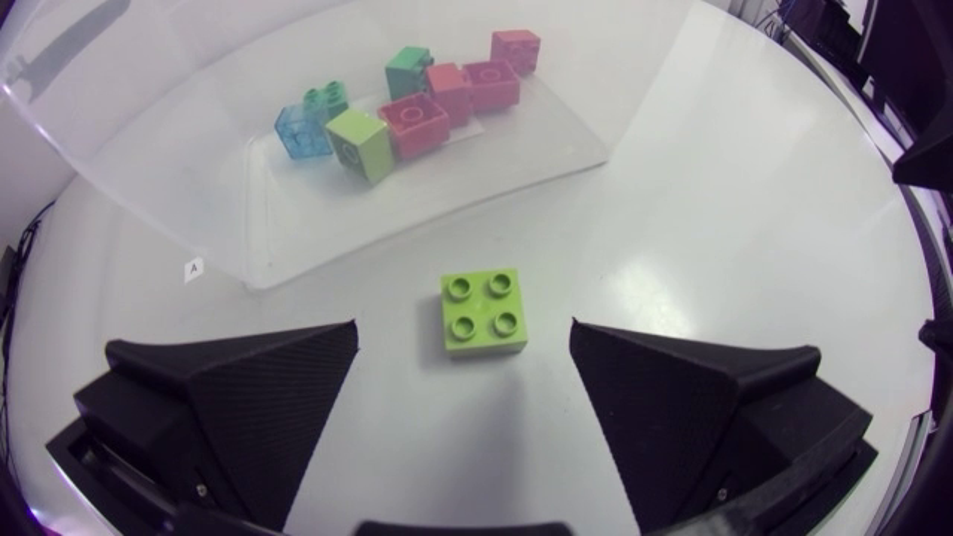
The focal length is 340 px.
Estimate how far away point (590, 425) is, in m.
0.120
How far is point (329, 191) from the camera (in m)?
0.151
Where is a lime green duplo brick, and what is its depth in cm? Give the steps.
Position in the image: (483, 311)
Edge pixels: (441, 315), (522, 308)
Apparent span = sqrt((522 - 441)**2 + (315 - 308)**2) = 81 px
Actual span ~ 3.2 cm
Depth = focal length * actual span / apparent span = 340 * 3.2 / 81 = 13.4 cm
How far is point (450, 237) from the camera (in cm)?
16.9
